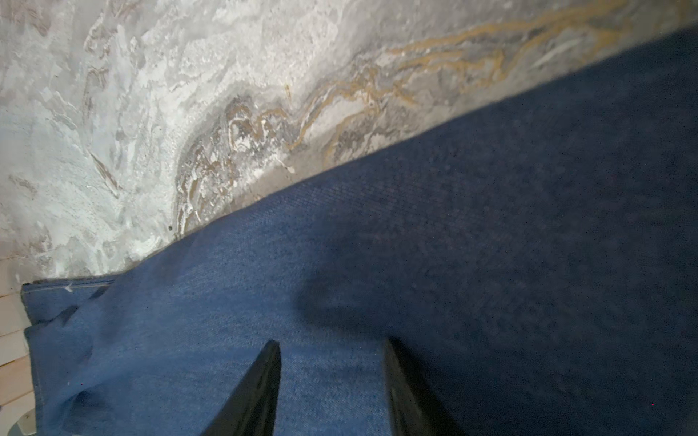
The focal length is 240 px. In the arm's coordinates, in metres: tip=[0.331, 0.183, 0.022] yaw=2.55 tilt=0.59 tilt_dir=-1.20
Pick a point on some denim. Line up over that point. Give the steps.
Denim: pixel (398, 247)
Spot straight below the gripper: (343, 345)
Offset right in the picture ≈ 0.020 m
Offset up in the picture ≈ 0.040 m
Picture right, in the arm's axes = (cos(yaw), sin(yaw)) = (cos(2.55), sin(2.55)) = (-0.830, 0.558)
Picture up, in the arm's axes = (-sin(yaw), cos(yaw)) = (-0.558, -0.830)
Move = offset right × picture right + offset up × picture up = 0.020 × (-0.830, 0.558) + 0.040 × (-0.558, -0.830) = (-0.039, -0.022) m
Target = tip + move = (0.331, 0.183) + (-0.039, -0.022) = (0.292, 0.161) m
Length of the move = √((-0.039)² + (-0.022)²) = 0.045 m
Lined up already (within 0.02 m)? 0.045 ≥ 0.02, so no
